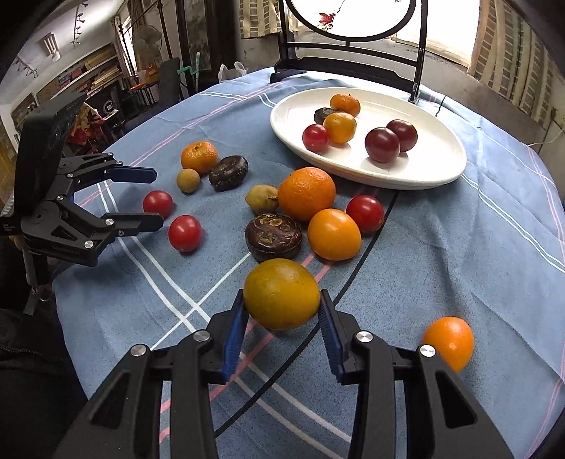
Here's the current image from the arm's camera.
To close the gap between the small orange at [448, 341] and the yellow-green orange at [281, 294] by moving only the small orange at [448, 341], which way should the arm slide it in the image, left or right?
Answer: left
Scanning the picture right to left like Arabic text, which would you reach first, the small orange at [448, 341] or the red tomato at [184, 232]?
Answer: the small orange
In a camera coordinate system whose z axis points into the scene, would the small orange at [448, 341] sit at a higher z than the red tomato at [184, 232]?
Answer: no
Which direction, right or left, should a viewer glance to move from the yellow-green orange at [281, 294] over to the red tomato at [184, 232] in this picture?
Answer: left
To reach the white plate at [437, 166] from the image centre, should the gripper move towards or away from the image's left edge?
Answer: away from
